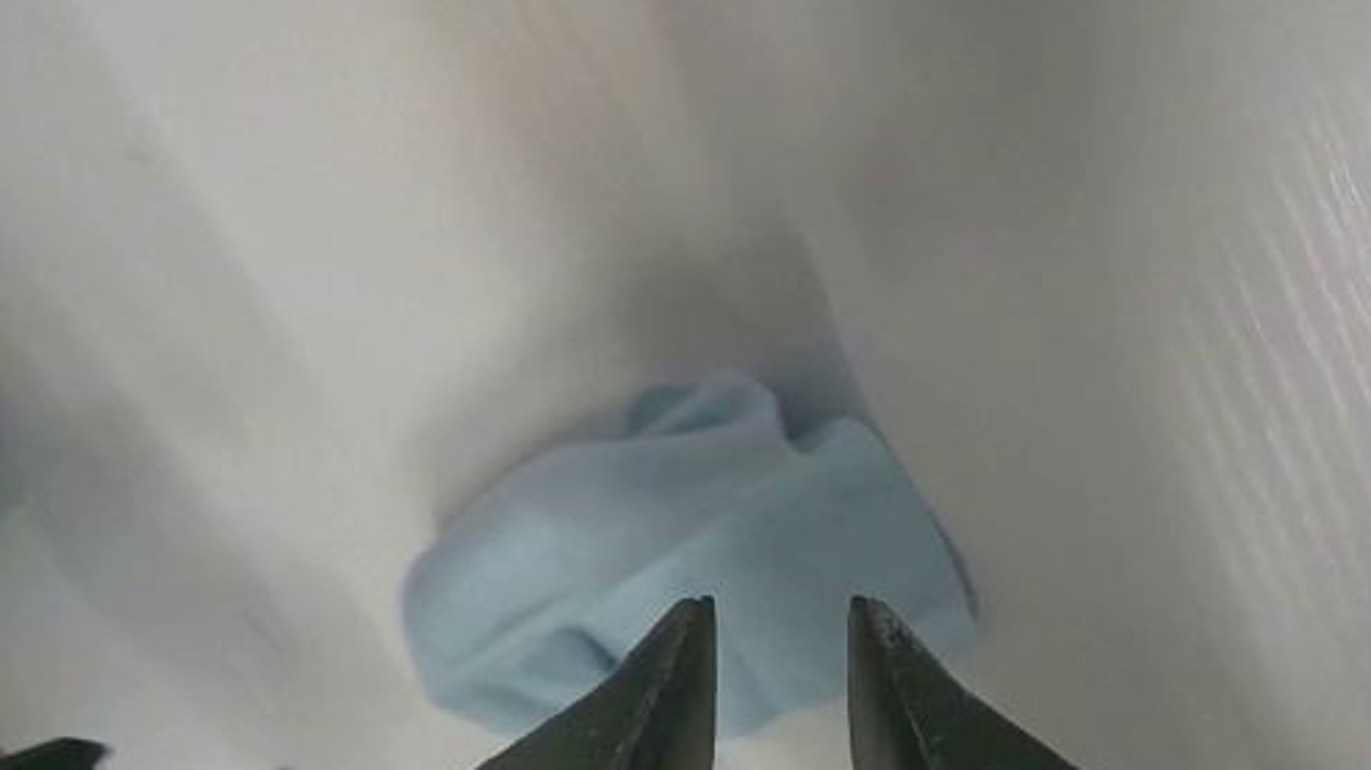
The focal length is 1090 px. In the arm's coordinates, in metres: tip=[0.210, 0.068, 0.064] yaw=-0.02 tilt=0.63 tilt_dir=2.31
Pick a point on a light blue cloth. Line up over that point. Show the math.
Light blue cloth: pixel (544, 583)
Going straight down, the gripper lands at: (904, 458)
Offset right in the image ≈ -0.066 m
Offset up in the image ≈ -0.031 m
Image right, in the arm's axes = (cos(yaw), sin(yaw)) = (cos(-0.02), sin(-0.02)) = (1.000, -0.020)
Image up, in the arm's axes = (-sin(yaw), cos(yaw)) = (0.020, 1.000)
Move = offset right × image right + offset up × image up = -0.066 × (1.000, -0.020) + (-0.031) × (0.020, 1.000) = (-0.067, -0.030) m
Goal = tip + move = (0.210, 0.068) + (-0.067, -0.030) = (0.143, 0.038) m
Length of the move = √((-0.067)² + (-0.030)²) = 0.073 m
Already lined up (within 0.02 m)? 0.073 ≥ 0.02, so no
